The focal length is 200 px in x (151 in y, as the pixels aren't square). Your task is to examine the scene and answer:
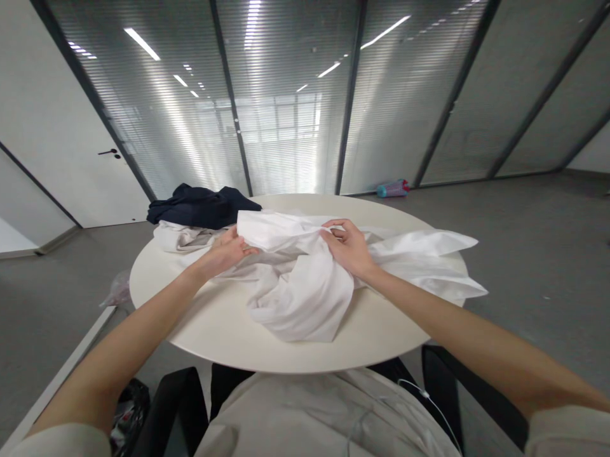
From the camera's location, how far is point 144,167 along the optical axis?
1858 mm

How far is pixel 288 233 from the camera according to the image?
36.2 cm

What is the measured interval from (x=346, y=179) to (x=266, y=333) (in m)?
2.944

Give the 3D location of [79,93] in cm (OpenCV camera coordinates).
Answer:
(-172.2, -138.1, 125.5)

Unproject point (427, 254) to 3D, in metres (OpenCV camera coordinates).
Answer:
(0.256, 0.076, 0.493)

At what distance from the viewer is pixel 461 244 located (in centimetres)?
44.3

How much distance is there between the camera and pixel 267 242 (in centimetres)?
36.6

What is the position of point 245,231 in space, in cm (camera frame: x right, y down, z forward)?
(-10.8, 0.6, 35.0)

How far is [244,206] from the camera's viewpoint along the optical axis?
61.6 cm

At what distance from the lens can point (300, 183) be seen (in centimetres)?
692.5

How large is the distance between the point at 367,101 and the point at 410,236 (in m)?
3.898

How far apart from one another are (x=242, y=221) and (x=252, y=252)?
9.5cm

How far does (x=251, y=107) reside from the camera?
3572mm

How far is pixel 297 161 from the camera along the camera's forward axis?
708.8 centimetres

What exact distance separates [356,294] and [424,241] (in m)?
0.216

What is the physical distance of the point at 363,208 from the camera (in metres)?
0.738

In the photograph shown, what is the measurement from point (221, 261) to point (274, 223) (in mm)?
131
